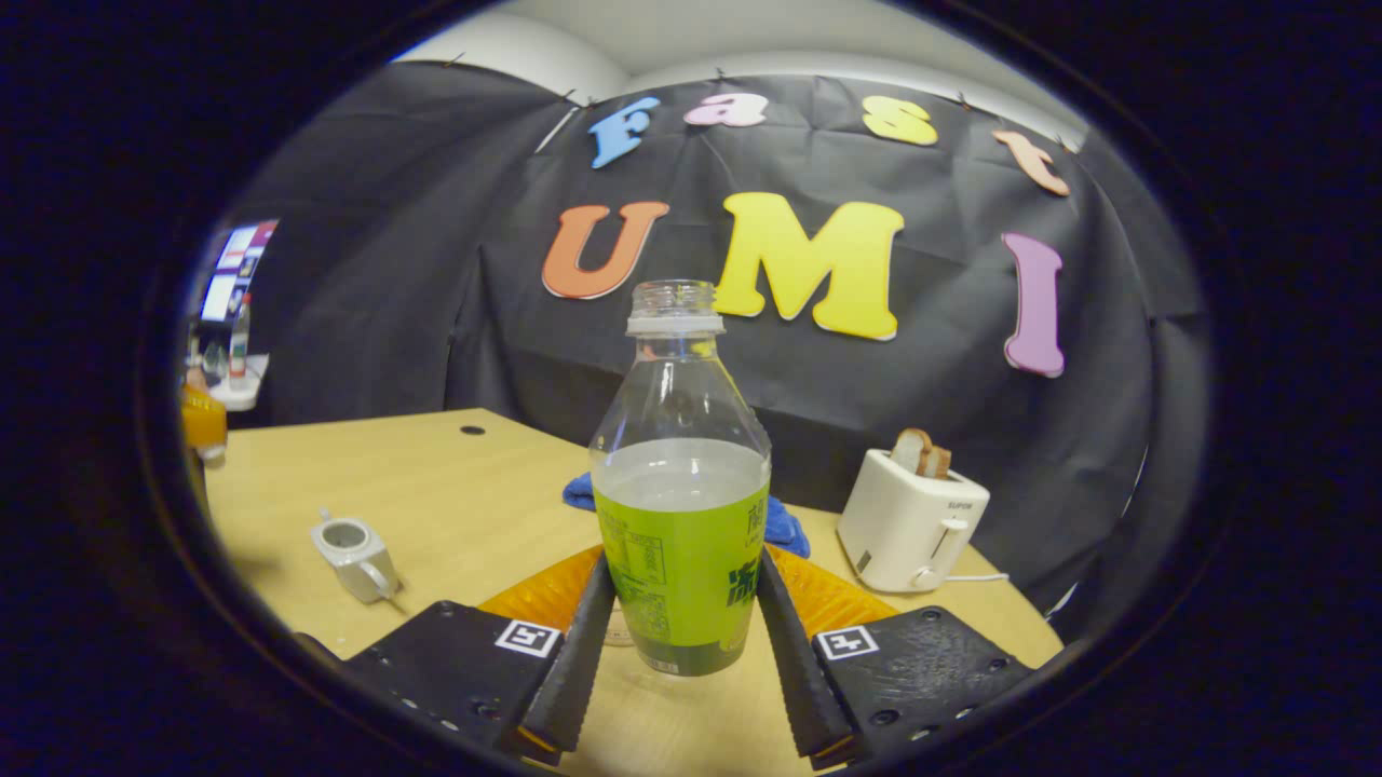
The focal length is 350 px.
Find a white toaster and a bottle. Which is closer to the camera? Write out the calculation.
White toaster: pixel (913, 514), depth ≈ 28.6 cm
Bottle: pixel (678, 446), depth ≈ 9.7 cm
Comparison: 9.7 < 28.6
Closer to the camera: bottle
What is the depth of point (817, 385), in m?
0.55
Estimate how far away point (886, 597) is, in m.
0.29
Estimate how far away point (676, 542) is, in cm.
9.2
